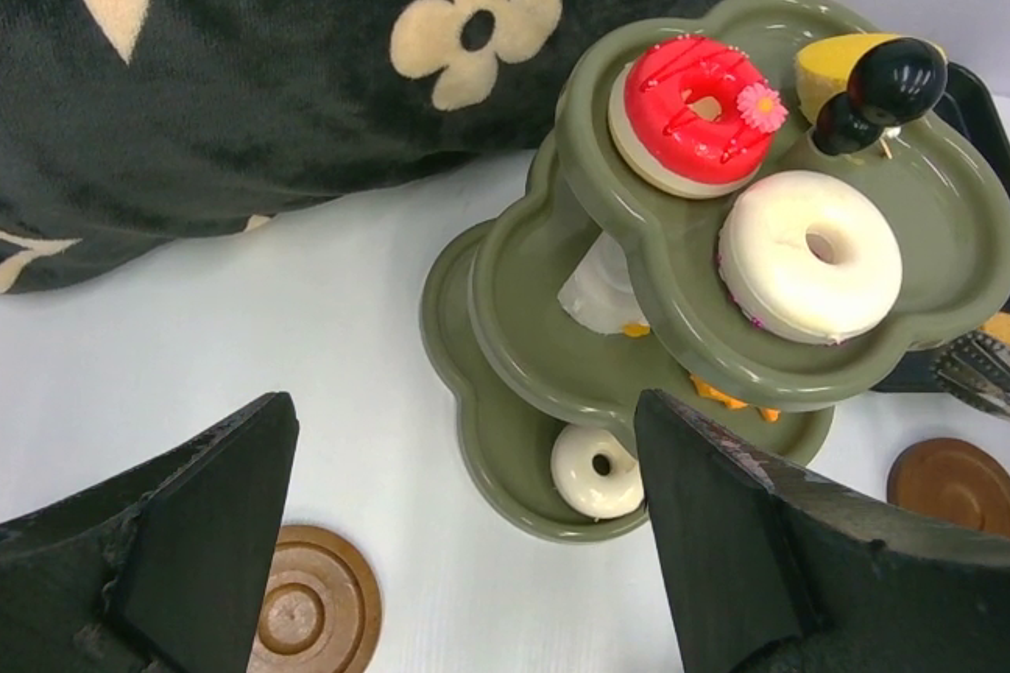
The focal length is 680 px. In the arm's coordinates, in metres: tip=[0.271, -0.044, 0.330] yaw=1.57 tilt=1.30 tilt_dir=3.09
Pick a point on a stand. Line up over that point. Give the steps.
Stand: pixel (939, 239)
Spot straight below the gripper: (395, 545)
Error right in the image ≈ 0.221 m
Error up in the image ≈ 0.105 m
Image right, in the arm's axes = (cos(yaw), sin(yaw)) = (cos(1.57), sin(1.57)) = (0.001, 1.000)
Image up, in the arm's axes = (-sin(yaw), cos(yaw)) = (-1.000, 0.001)
Move = error right × image right + error up × image up = 0.221 × (0.001, 1.000) + 0.105 × (-1.000, 0.001) = (-0.105, 0.221) m
Target = tip + move = (0.271, -0.044) + (-0.105, 0.221) = (0.166, 0.177) m
Length of the move = √((-0.105)² + 0.221²) = 0.245 m
Lined up before moving (within 0.02 m)? 0.245 ≥ 0.02, so no
